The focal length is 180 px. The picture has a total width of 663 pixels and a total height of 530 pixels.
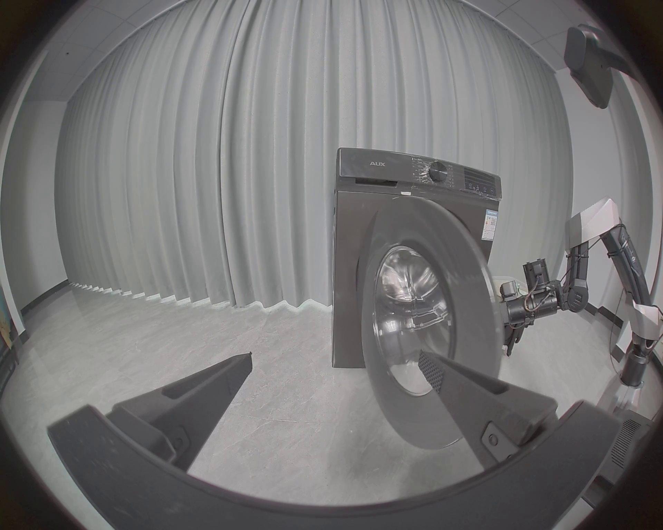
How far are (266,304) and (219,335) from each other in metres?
0.37

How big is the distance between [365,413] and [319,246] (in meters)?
0.85

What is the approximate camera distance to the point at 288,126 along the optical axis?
31.41 inches

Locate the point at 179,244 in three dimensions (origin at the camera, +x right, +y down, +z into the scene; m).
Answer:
(-1.007, -0.139, 0.974)

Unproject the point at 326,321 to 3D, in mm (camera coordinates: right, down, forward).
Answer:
(-29, 344, 1065)

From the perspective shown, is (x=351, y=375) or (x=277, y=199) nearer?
(x=351, y=375)

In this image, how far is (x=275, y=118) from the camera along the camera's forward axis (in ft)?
2.63

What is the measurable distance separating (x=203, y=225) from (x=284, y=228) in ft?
1.73

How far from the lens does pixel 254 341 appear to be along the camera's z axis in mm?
867

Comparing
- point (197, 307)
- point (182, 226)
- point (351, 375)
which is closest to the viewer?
point (351, 375)

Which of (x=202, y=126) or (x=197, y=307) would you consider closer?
(x=202, y=126)

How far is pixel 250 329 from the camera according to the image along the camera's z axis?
3.132 ft

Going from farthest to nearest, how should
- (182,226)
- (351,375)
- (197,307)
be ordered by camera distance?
(197,307), (182,226), (351,375)

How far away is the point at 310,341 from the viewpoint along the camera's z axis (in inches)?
35.24

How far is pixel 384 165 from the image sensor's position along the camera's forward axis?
44.6 cm

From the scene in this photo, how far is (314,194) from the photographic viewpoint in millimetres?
959

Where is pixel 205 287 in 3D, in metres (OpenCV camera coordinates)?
(-0.913, 0.165, 1.138)

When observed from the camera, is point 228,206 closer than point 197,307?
Yes

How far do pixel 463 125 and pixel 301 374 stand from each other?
175.8cm

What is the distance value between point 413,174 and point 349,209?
0.700 feet

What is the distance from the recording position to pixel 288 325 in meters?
1.01

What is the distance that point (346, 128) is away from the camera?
84.5 cm

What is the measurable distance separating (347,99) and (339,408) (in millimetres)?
1475
